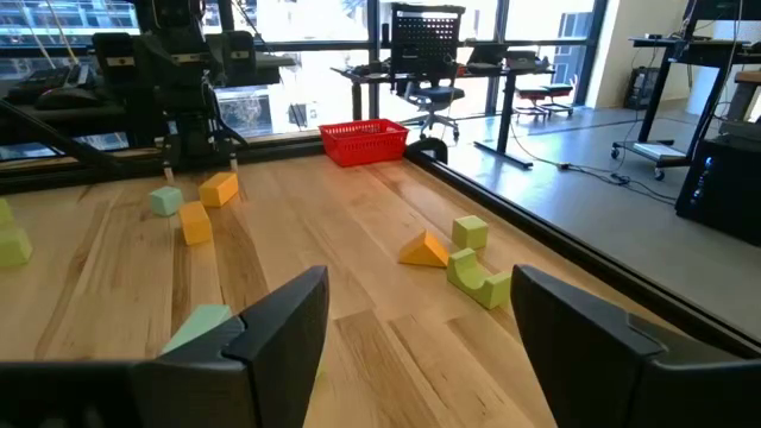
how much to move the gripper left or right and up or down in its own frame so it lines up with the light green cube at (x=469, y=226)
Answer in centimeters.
8.4 centimeters right / 11.4 centimeters down
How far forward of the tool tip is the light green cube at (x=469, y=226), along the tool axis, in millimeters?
319 millimeters
